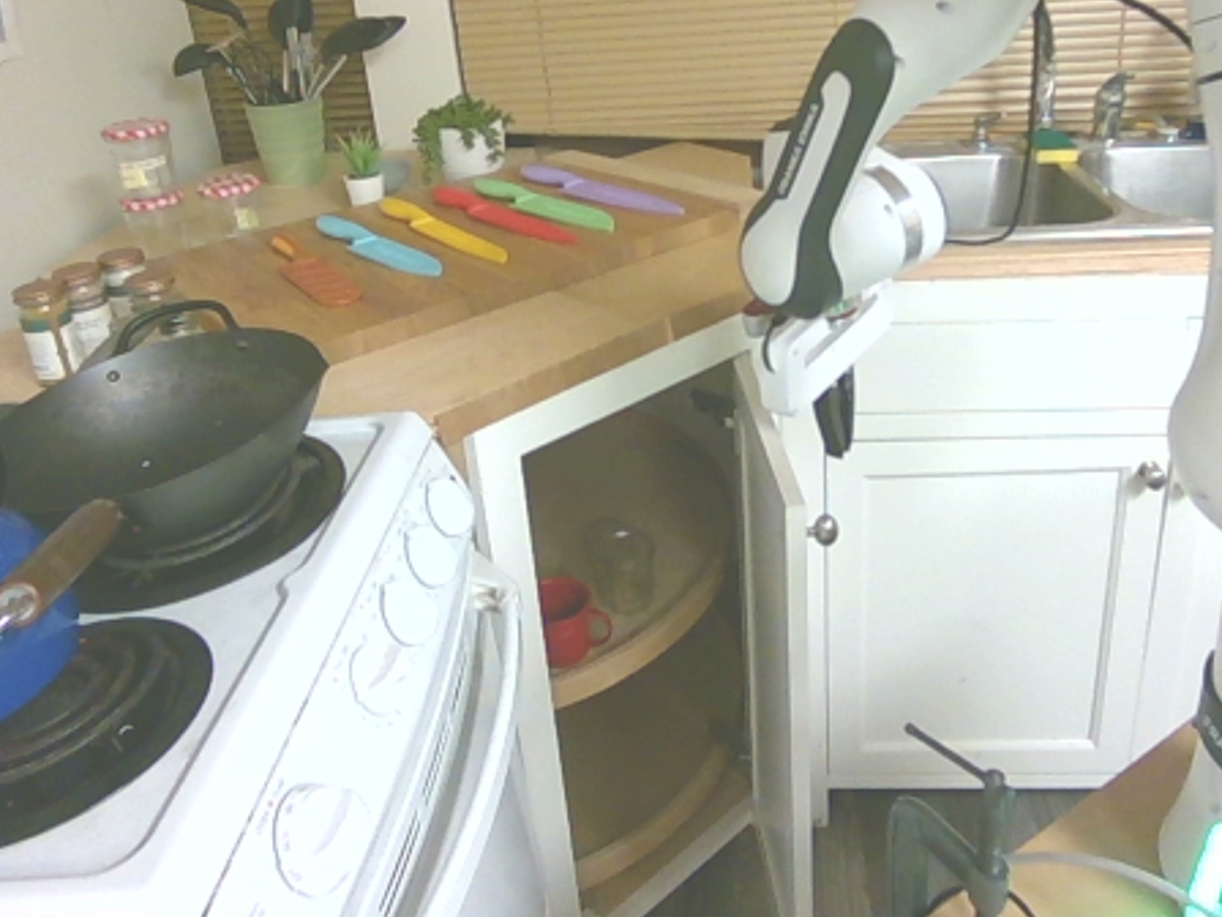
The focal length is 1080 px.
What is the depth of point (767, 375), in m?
0.972
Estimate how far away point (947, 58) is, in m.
0.720
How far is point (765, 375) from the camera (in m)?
0.974
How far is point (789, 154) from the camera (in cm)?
80.4
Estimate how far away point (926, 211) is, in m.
0.873
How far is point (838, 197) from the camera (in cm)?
78.4
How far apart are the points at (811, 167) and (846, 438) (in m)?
0.383
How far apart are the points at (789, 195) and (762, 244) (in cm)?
5.1
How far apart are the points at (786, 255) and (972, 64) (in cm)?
19.4
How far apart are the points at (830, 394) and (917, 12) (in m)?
0.434
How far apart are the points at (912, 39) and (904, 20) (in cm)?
1.4
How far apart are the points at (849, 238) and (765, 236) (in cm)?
6.5
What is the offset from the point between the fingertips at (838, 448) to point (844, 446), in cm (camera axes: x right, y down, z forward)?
0.3, -0.5, -1.5
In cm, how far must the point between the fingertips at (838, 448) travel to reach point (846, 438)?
1.9
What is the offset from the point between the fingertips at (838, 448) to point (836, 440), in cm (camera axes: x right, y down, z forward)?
-0.6, -1.1, -1.8
